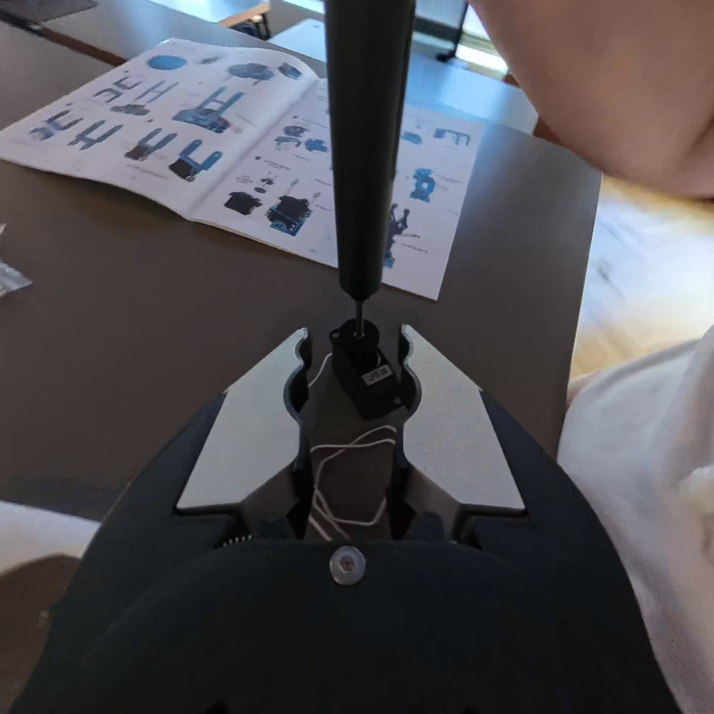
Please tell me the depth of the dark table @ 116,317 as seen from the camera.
Estimated at 19.5 centimeters.
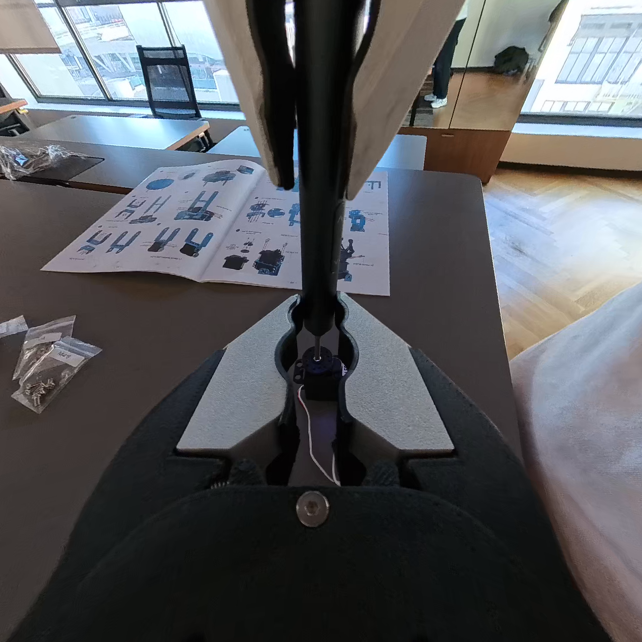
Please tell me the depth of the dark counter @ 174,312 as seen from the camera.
Estimated at 27.5 centimeters.
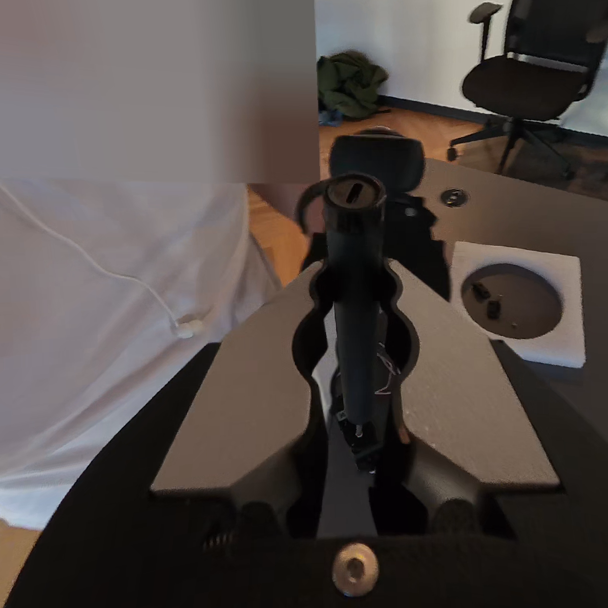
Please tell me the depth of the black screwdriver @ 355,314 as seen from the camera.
Estimated at 13.2 centimeters.
